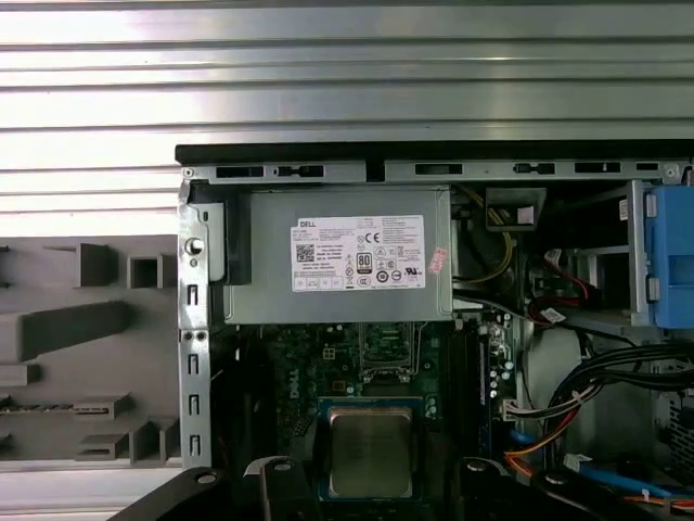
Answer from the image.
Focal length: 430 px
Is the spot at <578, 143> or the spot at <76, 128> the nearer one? the spot at <578, 143>
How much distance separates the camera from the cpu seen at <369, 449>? approx. 150 mm
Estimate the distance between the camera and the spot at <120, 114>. approx. 408 mm
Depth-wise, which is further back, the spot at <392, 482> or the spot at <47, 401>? the spot at <47, 401>
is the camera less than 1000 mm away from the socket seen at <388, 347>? yes
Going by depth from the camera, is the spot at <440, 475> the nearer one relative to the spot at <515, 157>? yes
